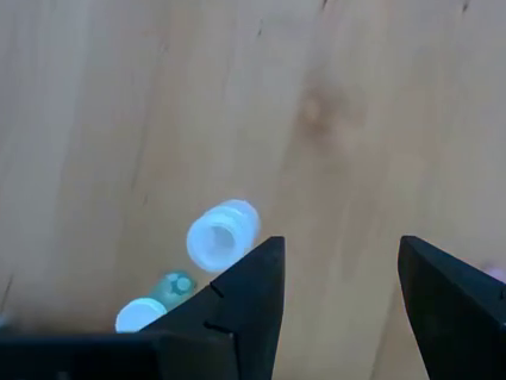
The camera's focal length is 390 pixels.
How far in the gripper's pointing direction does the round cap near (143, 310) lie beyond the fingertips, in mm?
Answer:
roughly 72 millimeters
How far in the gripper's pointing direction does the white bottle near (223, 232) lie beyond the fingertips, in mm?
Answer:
roughly 83 millimeters
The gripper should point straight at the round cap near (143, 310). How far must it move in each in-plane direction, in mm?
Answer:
96 millimeters to the left / 74 millimeters down
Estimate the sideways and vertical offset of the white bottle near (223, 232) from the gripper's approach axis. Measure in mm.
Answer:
53 millimeters to the left / 34 millimeters down
